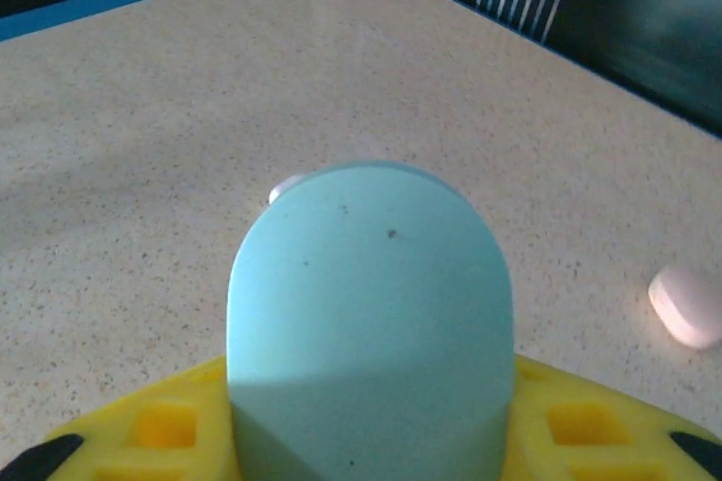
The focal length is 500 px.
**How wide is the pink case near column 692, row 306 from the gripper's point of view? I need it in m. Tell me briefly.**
The real width of the pink case near column 692, row 306 is roughly 0.047 metres.

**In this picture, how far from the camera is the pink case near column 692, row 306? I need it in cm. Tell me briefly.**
The camera sees the pink case near column 692, row 306 at a depth of 34.2 centimetres.

